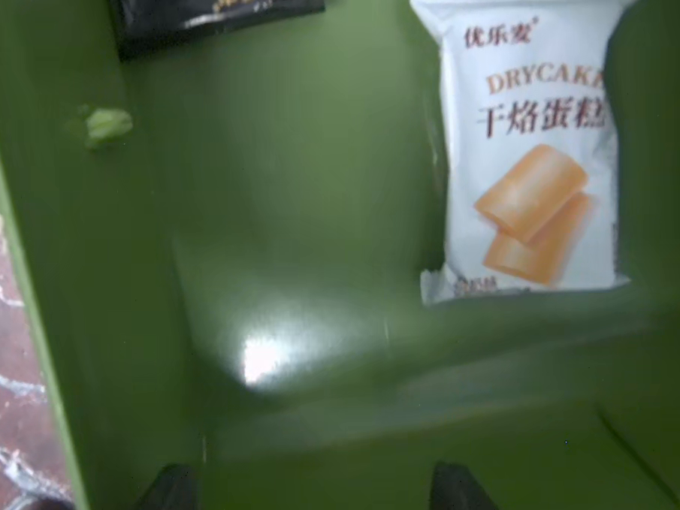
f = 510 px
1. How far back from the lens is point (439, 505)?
9.6 cm, roughly.
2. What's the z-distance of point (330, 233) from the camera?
The camera is 14.5 cm from point (330, 233).
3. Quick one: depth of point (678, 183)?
It's about 14.9 cm away.
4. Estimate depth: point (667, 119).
Maybe 14.5 cm.
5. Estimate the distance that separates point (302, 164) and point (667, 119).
They're about 10.3 cm apart.
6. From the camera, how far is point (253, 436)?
Maybe 15.4 cm.
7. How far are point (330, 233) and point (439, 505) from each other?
About 7.1 cm.
